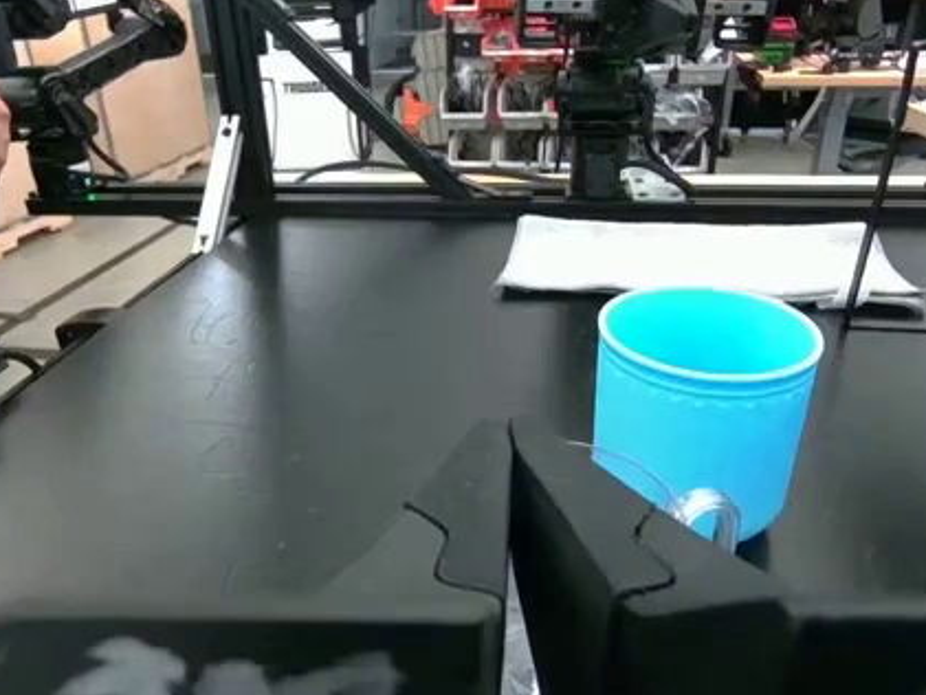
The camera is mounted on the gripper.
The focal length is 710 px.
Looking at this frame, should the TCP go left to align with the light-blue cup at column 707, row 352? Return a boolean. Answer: False
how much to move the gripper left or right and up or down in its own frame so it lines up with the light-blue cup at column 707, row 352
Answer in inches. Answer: Right by 4.6in, then down by 2.8in.
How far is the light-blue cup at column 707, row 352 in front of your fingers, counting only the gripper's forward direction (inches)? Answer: About 8.1in.
